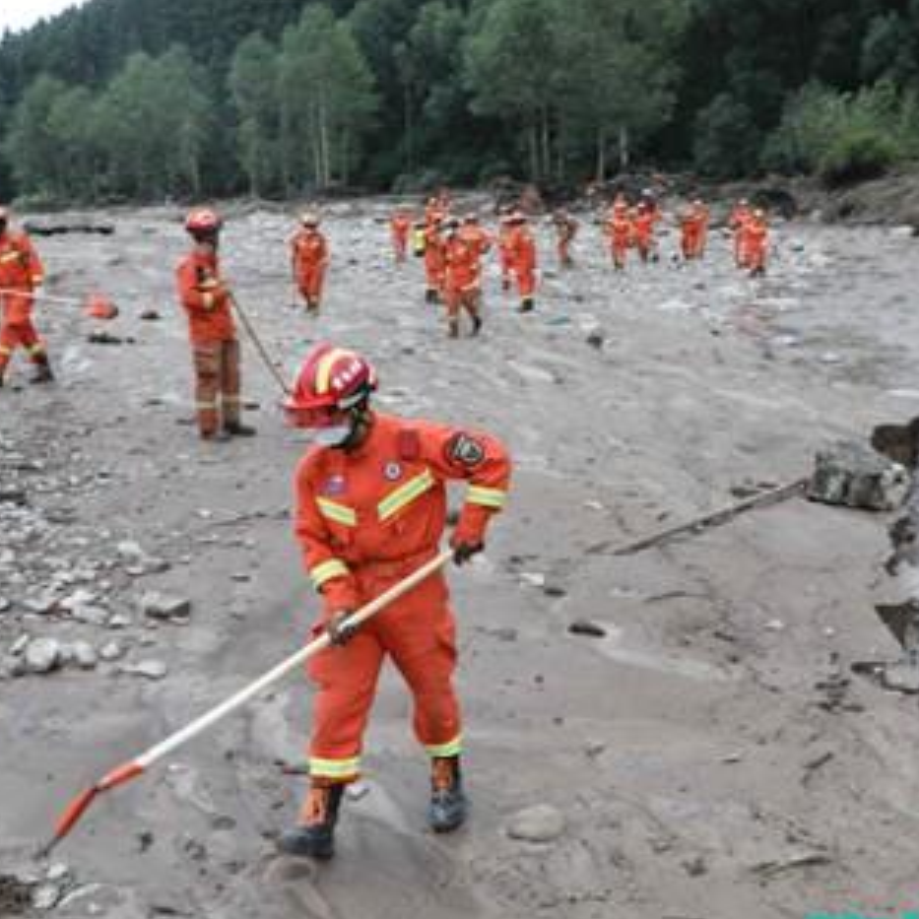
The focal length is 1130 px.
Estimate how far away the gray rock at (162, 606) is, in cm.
600.8
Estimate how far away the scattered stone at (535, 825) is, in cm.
434.0
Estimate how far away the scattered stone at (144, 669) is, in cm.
544.9
